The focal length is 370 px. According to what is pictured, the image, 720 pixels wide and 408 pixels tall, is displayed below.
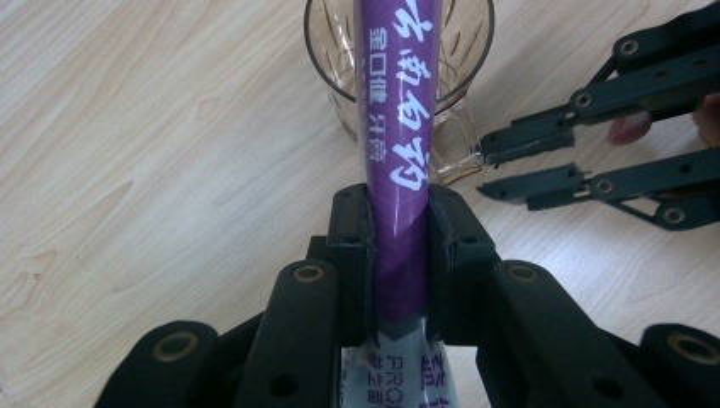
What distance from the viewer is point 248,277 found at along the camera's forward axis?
247 millimetres

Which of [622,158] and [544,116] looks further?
[622,158]

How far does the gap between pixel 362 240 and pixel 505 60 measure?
0.22m

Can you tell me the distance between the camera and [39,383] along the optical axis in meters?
0.25

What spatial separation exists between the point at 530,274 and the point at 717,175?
0.09 m

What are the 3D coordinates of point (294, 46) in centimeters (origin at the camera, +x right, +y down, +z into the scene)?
(-4.6, -11.1, 25.8)

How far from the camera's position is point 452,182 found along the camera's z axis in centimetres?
24.3

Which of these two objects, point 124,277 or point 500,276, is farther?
point 124,277

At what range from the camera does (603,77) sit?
149mm

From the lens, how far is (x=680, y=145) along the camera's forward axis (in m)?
0.23

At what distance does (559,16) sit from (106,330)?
0.38 m

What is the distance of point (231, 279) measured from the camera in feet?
0.81

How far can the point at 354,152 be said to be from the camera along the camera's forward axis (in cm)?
24.9

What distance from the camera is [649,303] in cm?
22.8

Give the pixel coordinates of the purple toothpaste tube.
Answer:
(398, 111)

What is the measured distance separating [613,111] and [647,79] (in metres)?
0.01

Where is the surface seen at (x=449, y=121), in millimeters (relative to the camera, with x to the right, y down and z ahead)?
(60, -55, 247)

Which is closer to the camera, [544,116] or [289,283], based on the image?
[289,283]
